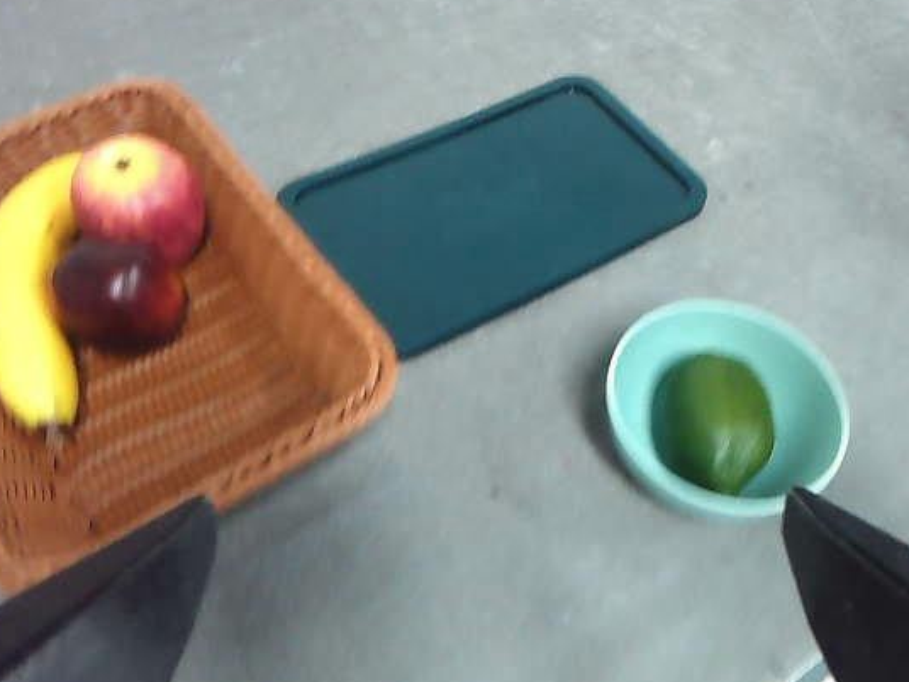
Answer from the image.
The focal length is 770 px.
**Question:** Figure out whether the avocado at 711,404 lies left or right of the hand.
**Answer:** Right.

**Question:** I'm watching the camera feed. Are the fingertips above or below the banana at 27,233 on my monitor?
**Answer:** Below.

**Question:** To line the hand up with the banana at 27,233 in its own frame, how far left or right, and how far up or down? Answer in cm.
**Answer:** Left 26.3 cm, down 3.0 cm.

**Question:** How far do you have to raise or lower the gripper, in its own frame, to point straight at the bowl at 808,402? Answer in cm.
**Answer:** Down 11.0 cm.

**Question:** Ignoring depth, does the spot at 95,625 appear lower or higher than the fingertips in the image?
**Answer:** Lower.

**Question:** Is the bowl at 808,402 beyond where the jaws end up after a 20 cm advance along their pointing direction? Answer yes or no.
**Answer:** Yes.

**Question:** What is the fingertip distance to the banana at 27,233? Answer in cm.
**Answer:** 41.1 cm.

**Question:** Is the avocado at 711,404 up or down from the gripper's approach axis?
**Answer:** Down.

